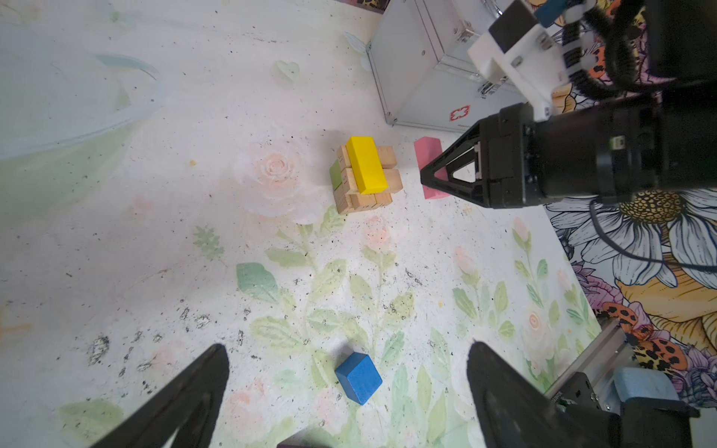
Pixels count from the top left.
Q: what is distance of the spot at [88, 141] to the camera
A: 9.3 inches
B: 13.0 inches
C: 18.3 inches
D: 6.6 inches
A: A: 9.3 inches
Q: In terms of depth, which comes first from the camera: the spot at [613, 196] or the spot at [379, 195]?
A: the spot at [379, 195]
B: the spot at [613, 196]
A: B: the spot at [613, 196]
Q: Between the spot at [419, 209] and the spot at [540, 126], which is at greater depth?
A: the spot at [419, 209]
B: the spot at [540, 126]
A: A: the spot at [419, 209]
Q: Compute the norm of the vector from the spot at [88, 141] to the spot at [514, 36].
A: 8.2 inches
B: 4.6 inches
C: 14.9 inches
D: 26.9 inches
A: C: 14.9 inches
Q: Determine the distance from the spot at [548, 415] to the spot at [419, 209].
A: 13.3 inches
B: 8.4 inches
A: A: 13.3 inches
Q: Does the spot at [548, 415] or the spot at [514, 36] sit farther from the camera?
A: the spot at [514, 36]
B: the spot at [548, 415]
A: A: the spot at [514, 36]
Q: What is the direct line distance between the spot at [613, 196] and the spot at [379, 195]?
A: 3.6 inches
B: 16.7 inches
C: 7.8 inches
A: C: 7.8 inches
